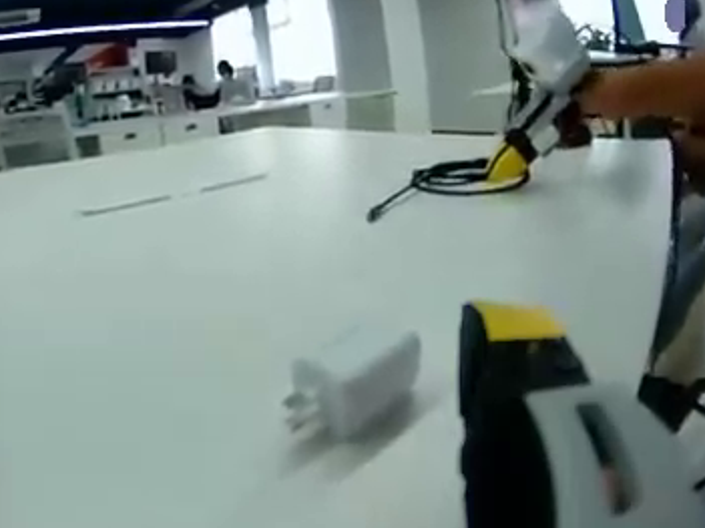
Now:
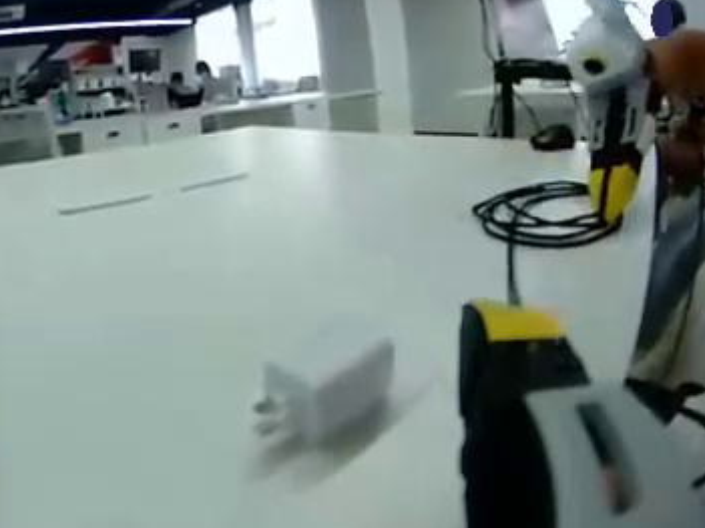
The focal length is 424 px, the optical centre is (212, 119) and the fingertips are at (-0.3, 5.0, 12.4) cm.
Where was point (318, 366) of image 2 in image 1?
[345, 361]
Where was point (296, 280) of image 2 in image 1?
[318, 278]
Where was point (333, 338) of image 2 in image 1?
[360, 333]
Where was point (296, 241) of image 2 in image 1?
[317, 240]
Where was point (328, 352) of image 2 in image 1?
[354, 348]
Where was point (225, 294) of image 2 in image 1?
[248, 293]
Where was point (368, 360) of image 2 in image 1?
[394, 355]
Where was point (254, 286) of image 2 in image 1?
[276, 285]
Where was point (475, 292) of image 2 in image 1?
[482, 292]
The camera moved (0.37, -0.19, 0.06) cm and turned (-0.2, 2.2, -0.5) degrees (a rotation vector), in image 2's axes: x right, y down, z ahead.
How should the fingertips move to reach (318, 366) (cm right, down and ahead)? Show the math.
Match in image 1: (345, 361)
Lens distortion: too large to triangulate
Depth ≈ 13.3 cm
Right of the camera ≈ 3.9 cm
Down from the camera ≈ 9.1 cm
Offset = (right, down, depth) - fingertips = (3.9, 9.1, 13.3) - (-0.3, 5.0, 12.4) = (4.2, 4.1, 0.9) cm
If I closed now, would that point be between the fingertips? no
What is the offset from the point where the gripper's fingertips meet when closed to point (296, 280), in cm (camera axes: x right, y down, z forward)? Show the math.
Match in image 1: (318, 278)
Lens distortion: small
With the camera's turn undone = (318, 278) rotated by (0.2, -2.2, 0.5) degrees = (299, 276)
Shift in y = 276 - 280 = -4 px, too small to triangulate
Depth ≈ 29.1 cm
Right of the camera ≈ 6.1 cm
Down from the camera ≈ 11.8 cm
Offset = (right, down, depth) - fingertips = (6.1, 11.8, 29.1) - (-0.3, 5.0, 12.4) = (6.4, 6.8, 16.7) cm
If I closed now, would that point be between the fingertips? no
